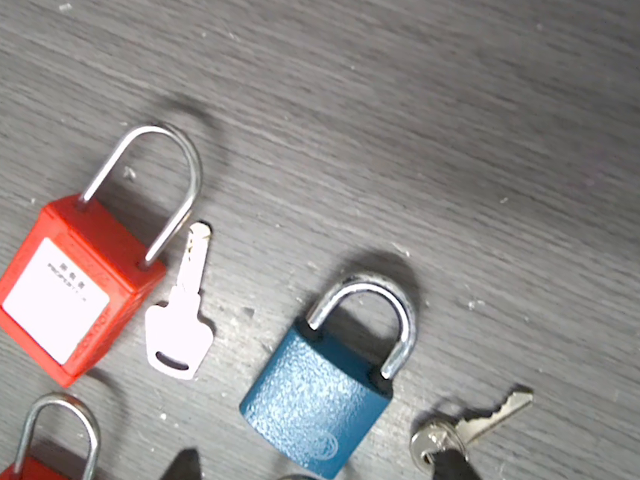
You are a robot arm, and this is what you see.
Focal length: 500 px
Prompt: Which direction, right or left, should a viewer glance to move from the red padlock seen at <78, 280> over to the key seen at <177, 333> in this picture?
Response: right

Prompt: If y increases upward from the bottom of the image, is the y of the blue padlock seen at <317, 398> minus the y of the red padlock seen at <78, 280> positive or negative?
Response: negative

Prompt: Looking from the camera, should the label 'the red padlock seen at <78, 280> is on the right of the blue padlock seen at <317, 398>' be rejected?
Response: yes

